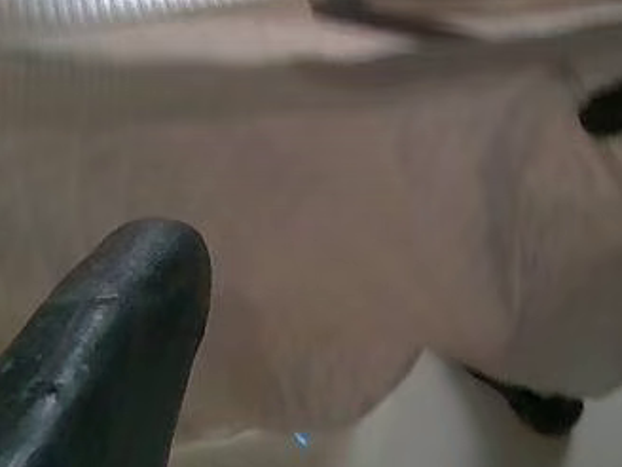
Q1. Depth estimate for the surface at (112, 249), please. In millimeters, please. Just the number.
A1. 93

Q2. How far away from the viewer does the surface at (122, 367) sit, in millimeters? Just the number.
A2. 74

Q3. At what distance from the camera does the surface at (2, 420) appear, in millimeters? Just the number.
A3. 62

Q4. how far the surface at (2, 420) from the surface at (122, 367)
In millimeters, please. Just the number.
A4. 13

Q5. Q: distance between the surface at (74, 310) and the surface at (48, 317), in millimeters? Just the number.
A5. 3

